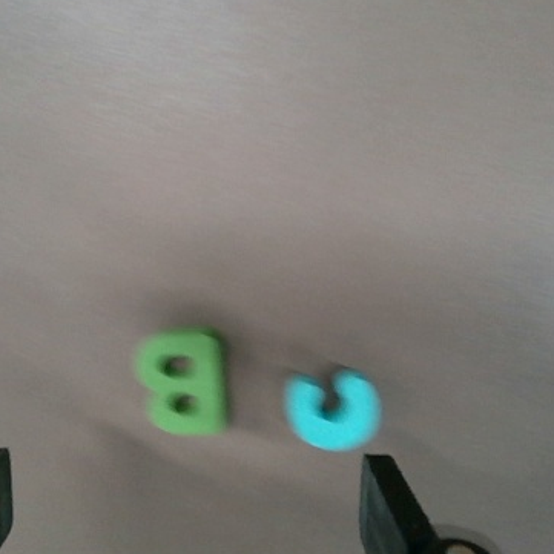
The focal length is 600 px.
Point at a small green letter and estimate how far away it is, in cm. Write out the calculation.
Position in the image: (180, 361)
Edges: (177, 331), (184, 435)
Span in the image = √((184 − 177)² + (435 − 331)²) = 104 px
Physical span ≈ 3.2 cm
Depth = focal length × physical span ÷ span in the image = 600 × 3.2 ÷ 104 = 18.5 cm
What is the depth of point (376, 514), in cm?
13.3
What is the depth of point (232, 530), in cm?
19.1
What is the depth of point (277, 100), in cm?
17.1
